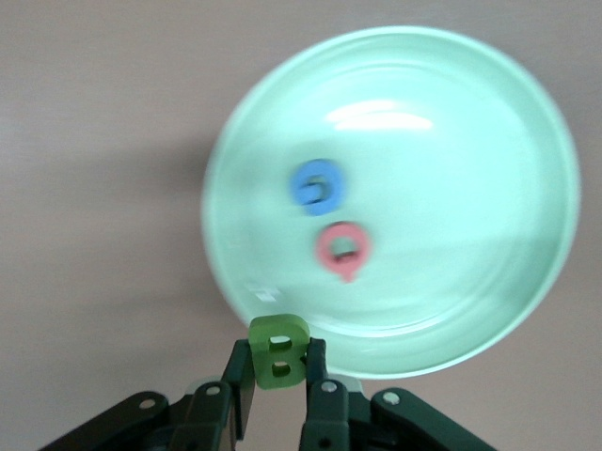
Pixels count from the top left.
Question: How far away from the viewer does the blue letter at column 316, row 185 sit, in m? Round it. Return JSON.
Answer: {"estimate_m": 0.21}

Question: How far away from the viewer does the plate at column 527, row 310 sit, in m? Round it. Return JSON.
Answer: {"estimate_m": 0.21}

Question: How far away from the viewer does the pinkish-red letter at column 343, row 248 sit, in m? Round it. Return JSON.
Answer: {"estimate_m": 0.22}

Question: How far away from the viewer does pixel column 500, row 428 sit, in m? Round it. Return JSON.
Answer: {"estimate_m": 0.26}

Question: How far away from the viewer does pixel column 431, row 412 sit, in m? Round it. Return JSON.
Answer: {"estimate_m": 0.10}

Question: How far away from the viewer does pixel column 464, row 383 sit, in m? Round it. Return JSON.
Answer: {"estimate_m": 0.25}

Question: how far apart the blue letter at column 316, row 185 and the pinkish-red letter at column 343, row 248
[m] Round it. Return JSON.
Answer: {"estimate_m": 0.04}

